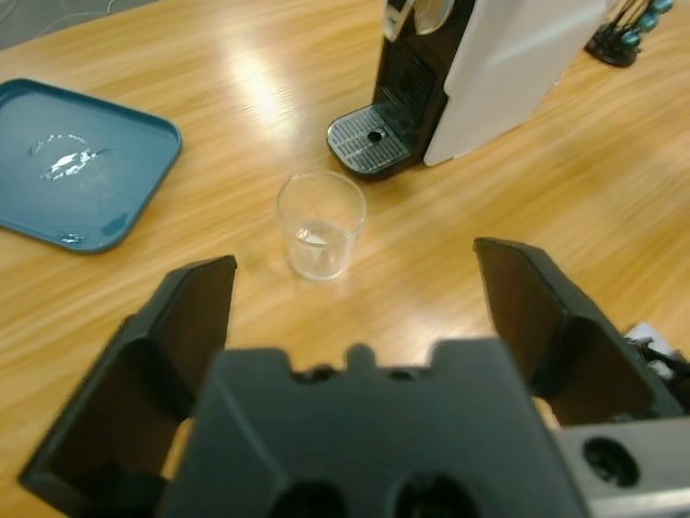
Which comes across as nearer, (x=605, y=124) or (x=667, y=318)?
(x=667, y=318)

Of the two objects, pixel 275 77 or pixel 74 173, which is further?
pixel 275 77

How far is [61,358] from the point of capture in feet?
0.88

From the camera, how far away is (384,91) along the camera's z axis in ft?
1.13

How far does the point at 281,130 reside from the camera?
1.249 feet

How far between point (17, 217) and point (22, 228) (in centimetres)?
1.9

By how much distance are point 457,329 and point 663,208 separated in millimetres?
345

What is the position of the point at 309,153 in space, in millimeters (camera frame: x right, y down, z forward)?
(-49, -147, 373)

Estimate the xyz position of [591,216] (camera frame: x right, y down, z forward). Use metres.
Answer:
(0.292, -0.077, 0.389)

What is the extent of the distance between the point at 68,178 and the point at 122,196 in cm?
6.1

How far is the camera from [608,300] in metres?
0.35

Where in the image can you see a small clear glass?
(320,226)

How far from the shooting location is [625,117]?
0.47m

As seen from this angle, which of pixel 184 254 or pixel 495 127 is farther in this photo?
pixel 495 127

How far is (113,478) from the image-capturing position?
6.1cm

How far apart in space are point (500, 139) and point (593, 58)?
0.28 meters

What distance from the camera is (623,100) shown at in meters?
0.48

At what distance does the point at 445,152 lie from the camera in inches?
14.55
